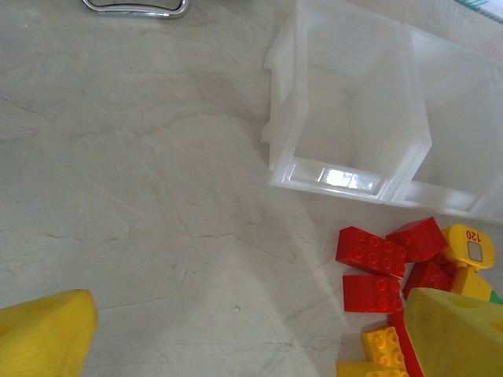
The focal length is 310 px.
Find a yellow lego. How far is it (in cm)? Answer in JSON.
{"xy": [470, 249], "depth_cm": 31.0}
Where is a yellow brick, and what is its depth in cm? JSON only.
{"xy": [468, 284], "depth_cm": 29.6}
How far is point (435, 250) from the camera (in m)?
0.294
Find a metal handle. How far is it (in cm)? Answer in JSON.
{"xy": [168, 13], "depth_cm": 30.5}
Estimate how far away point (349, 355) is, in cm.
26.5
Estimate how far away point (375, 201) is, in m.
0.292
